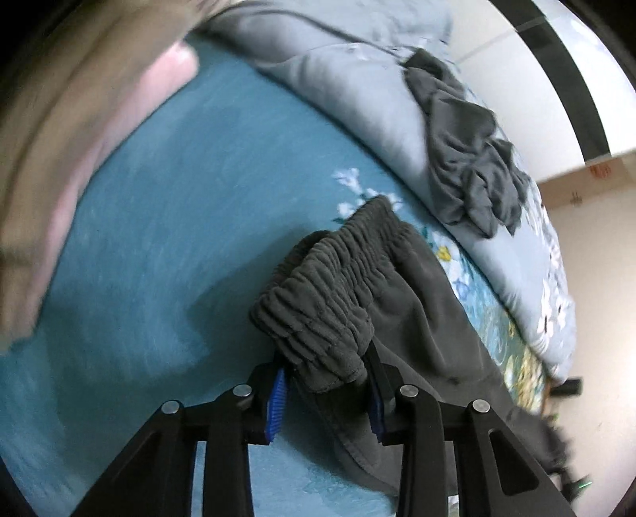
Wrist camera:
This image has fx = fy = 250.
3D dist the crumpled grey garment at (465, 146) to the teal bedsheet at (179, 222):
12 in.
the pale blue quilt at (357, 92) z distance from camera:
7 in.
the spot at pixel (180, 187) depth estimate:
5 in.
camera depth of the crumpled grey garment at (465, 146):
9 in.
the spot at pixel (327, 212) to the pale blue quilt at (357, 92) straight line:
5 in.
the teal bedsheet at (179, 222) depth value:
5 in.
